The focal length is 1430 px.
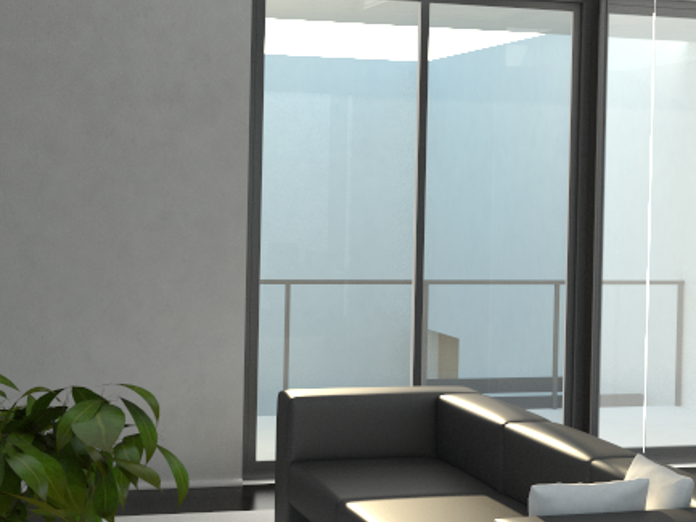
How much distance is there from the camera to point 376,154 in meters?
7.75

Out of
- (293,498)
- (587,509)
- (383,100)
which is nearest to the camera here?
(587,509)

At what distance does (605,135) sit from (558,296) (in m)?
0.95

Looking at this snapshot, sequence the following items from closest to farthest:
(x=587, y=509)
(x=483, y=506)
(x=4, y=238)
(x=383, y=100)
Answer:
(x=587, y=509) < (x=483, y=506) < (x=4, y=238) < (x=383, y=100)

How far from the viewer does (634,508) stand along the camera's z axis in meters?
4.19

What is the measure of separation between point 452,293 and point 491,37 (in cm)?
144

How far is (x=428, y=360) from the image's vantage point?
7.93m

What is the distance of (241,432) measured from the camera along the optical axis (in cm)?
752

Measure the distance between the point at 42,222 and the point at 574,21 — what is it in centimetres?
319

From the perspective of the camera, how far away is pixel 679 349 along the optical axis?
23.5 feet

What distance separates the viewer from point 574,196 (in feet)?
26.7

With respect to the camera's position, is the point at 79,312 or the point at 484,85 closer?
the point at 79,312

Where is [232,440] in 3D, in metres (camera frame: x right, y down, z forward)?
(-0.61, 0.94, 7.50)

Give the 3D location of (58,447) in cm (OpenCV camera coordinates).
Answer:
(-26, 17, 127)

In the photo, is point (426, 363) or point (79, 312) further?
point (426, 363)

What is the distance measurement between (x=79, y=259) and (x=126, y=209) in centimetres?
35

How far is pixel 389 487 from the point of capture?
18.7 ft

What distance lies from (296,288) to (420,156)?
999 mm

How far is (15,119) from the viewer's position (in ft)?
23.2

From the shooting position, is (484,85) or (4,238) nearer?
(4,238)

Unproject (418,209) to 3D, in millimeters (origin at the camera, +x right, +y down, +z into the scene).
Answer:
(389, -284, 7837)

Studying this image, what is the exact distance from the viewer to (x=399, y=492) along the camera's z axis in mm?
5627

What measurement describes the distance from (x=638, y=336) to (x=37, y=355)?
312cm
